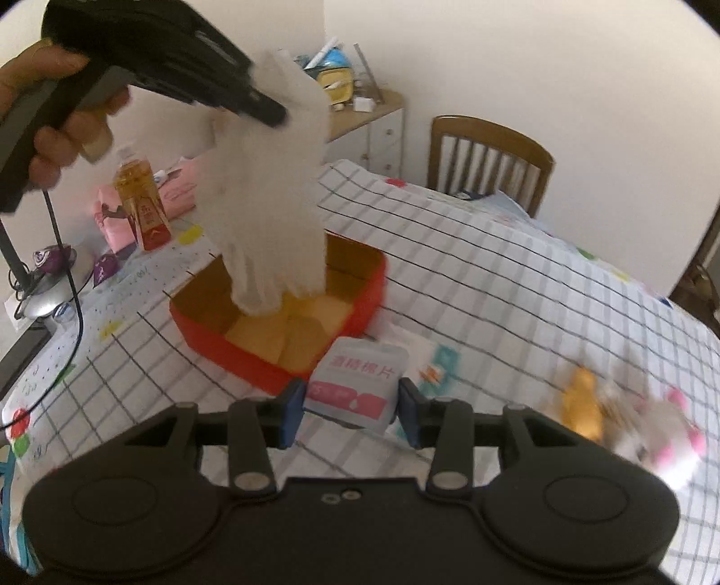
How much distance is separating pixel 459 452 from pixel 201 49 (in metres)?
0.196

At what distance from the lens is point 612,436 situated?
23.1 cm

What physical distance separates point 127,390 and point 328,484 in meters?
0.361

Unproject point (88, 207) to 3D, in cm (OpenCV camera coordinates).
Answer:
(-58.7, -22.3, 54.9)

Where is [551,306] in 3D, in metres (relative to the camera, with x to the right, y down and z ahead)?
(0.273, -0.002, 0.403)

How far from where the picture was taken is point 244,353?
283 millimetres

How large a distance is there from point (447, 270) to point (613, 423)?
0.294 m

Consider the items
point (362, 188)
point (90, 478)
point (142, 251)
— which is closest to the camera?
point (90, 478)

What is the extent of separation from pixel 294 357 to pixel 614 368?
0.402 m

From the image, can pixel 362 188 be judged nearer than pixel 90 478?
No

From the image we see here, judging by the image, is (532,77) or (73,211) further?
(532,77)

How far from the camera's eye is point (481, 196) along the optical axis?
3.455 ft

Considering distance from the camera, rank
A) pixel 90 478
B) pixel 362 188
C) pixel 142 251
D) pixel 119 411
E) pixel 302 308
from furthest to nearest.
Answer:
1. pixel 362 188
2. pixel 142 251
3. pixel 302 308
4. pixel 119 411
5. pixel 90 478

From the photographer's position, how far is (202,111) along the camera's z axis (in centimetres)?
74.0

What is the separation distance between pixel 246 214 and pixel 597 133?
1169 millimetres

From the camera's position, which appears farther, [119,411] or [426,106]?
[426,106]

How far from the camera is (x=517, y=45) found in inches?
28.92

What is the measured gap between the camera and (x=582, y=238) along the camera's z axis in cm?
105.4

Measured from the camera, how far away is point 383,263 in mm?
360

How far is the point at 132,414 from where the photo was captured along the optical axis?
0.292 m

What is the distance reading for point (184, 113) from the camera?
2.277 ft

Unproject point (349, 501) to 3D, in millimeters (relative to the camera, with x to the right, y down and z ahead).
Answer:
(0, 35, 53)

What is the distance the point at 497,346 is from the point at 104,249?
67.6 cm
